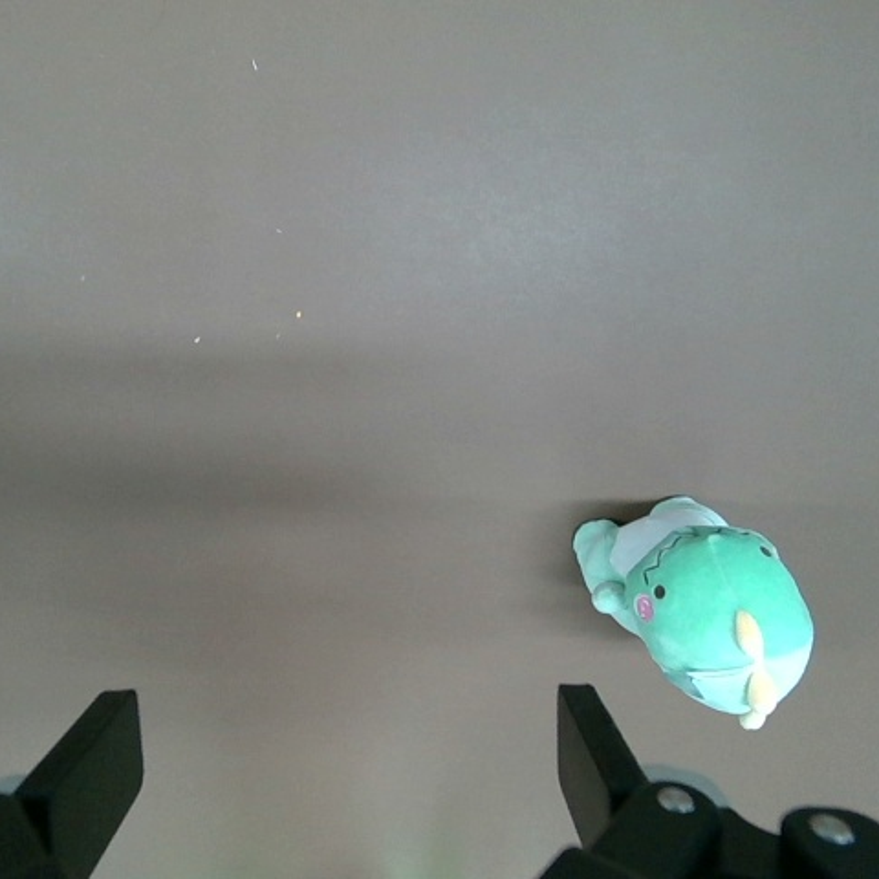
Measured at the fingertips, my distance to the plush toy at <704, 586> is 12.3 inches.
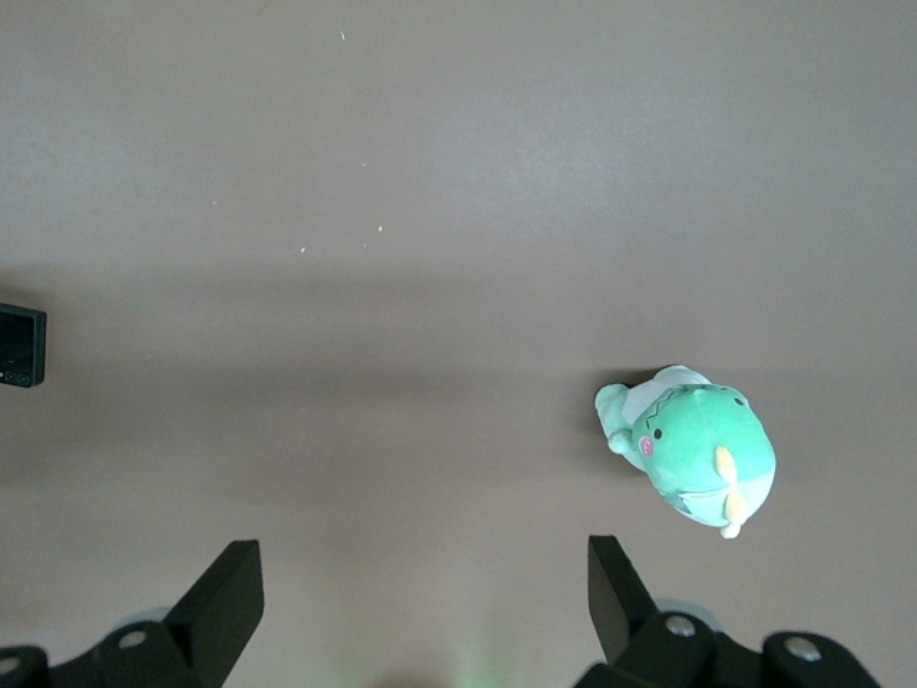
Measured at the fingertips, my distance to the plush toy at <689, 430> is 12.5 inches.
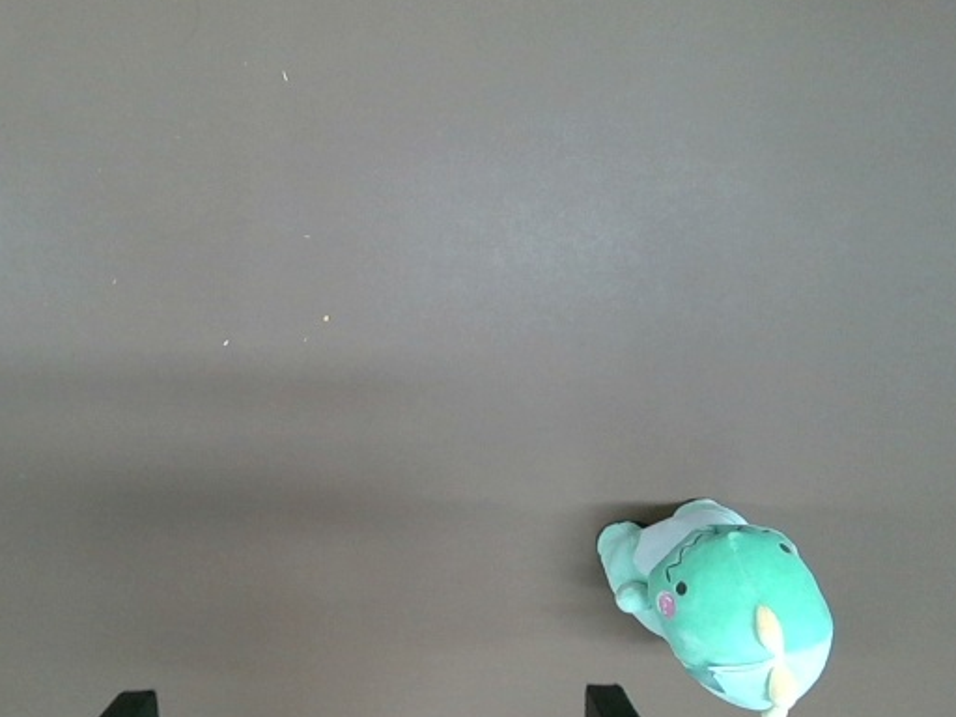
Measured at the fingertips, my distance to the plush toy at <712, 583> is 12.8 inches.
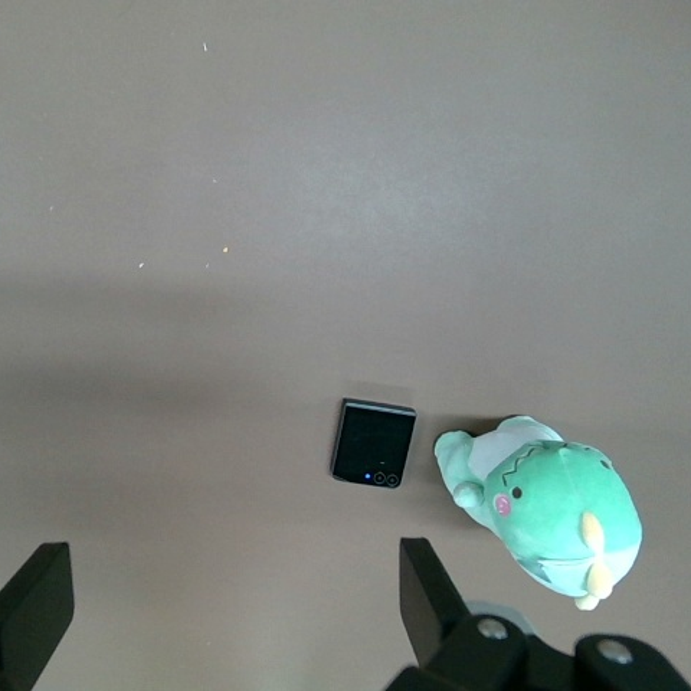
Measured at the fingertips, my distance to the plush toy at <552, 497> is 12.4 inches.
